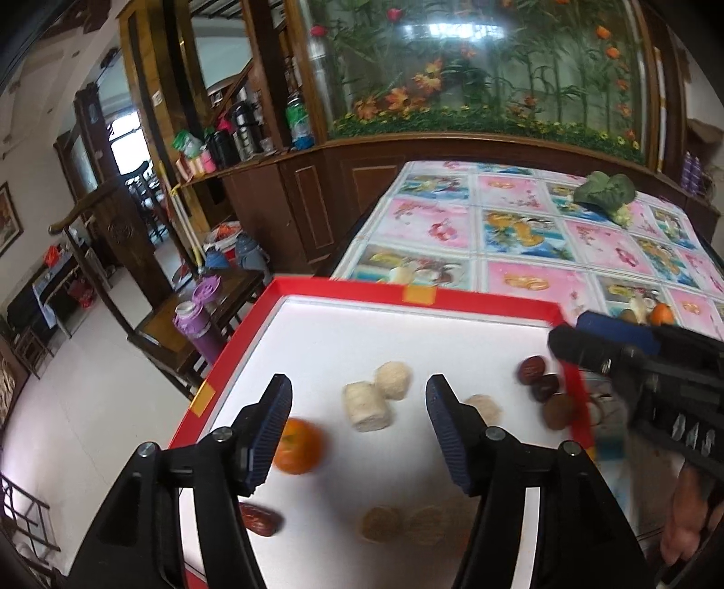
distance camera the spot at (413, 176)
20.4 in
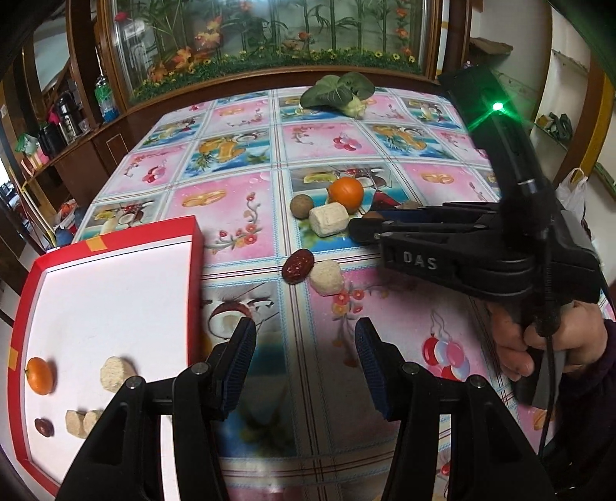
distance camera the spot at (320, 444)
4.3 in
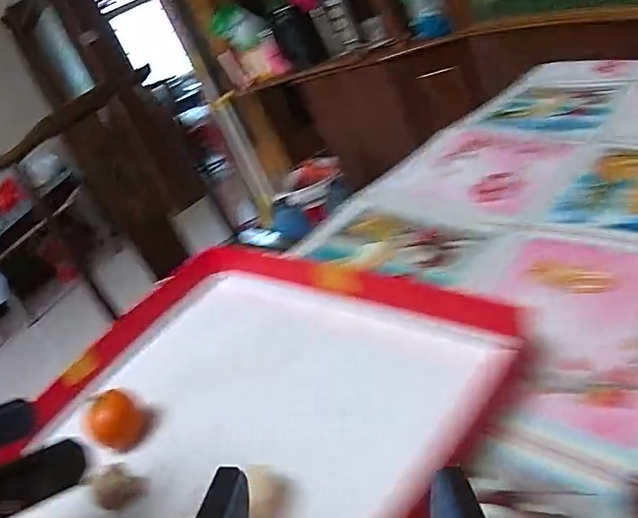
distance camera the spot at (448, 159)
17.6 in
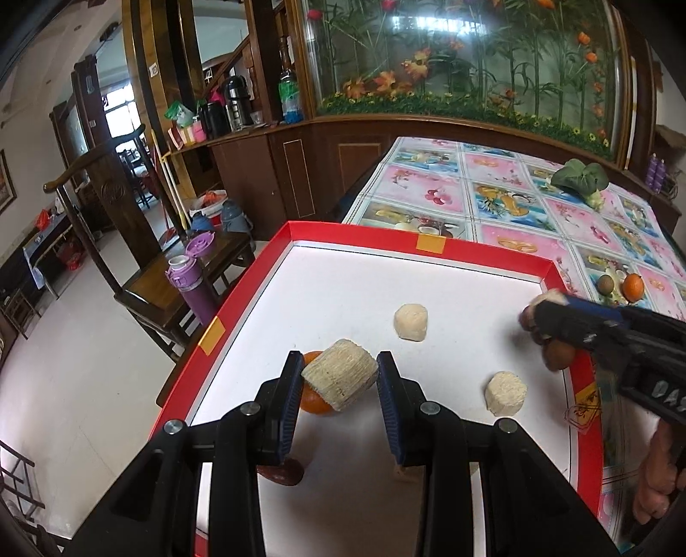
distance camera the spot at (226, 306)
6.9 in
